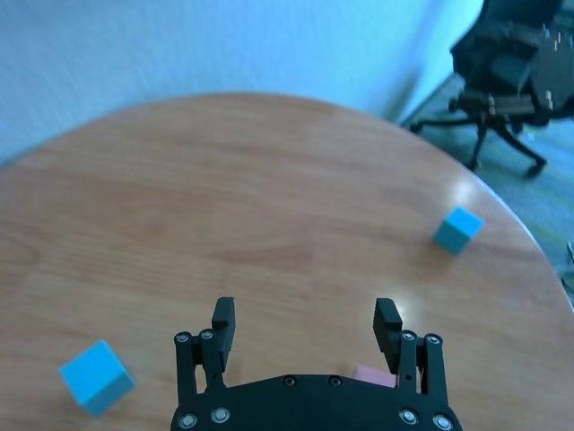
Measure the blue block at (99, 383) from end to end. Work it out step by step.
True span ≈ 4.0 cm
Endpoints: (79, 354), (113, 402)
Span in the image = √((113 − 79)² + (402 − 354)²) = 59 px
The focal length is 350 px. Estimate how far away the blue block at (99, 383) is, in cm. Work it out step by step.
Depth = focal length × true span ÷ span in the image = 350 × 4.0 ÷ 59 = 23.7 cm
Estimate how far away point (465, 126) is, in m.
1.912
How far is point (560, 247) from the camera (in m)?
1.374
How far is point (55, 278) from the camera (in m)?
0.303
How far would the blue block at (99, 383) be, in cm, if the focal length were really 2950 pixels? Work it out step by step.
Depth = focal length × true span ÷ span in the image = 2950 × 4.0 ÷ 59 = 200.0 cm
